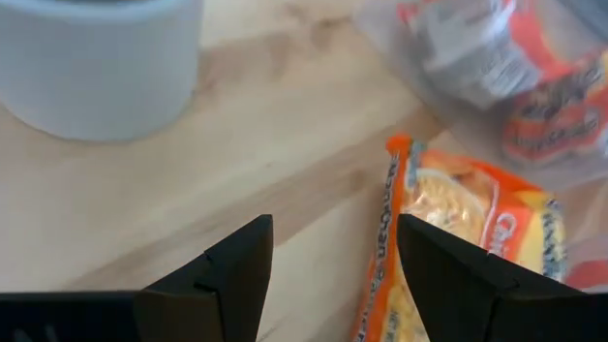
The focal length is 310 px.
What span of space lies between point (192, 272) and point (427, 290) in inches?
2.40

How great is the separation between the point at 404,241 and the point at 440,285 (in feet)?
0.07

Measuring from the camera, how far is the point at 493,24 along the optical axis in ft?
0.68

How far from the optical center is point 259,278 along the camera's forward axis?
0.09 meters

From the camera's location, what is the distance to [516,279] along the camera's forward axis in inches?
2.41

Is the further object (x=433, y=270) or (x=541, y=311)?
(x=433, y=270)

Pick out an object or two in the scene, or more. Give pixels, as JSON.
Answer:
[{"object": "white pot", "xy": [100, 55]}]

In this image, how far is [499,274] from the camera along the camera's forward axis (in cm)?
6.3

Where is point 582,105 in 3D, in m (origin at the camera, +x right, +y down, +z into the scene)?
(0.172, -0.041, 0.191)

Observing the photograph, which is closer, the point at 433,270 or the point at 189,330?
the point at 189,330

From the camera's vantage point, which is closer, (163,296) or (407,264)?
(163,296)

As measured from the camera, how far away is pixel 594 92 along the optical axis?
0.18 meters

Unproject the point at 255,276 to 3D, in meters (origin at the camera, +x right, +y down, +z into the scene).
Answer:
(-0.013, 0.028, 0.082)

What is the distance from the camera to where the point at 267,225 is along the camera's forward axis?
9.7 centimetres

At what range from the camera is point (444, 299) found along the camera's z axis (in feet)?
0.25

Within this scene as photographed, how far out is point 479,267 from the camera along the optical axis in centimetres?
6.6

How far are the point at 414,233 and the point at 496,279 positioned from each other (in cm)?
3.0
